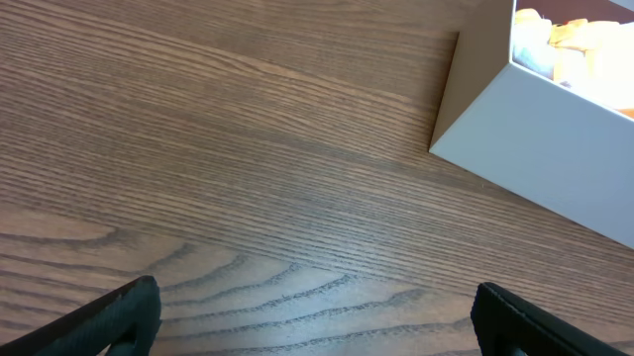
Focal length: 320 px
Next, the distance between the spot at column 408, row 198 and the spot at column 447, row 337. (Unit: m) 0.091 m
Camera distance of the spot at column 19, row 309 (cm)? 14.9 cm
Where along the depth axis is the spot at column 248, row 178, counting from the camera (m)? 0.210 m
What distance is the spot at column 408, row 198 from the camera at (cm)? 23.1 cm
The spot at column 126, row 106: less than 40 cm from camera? yes
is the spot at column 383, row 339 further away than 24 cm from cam no
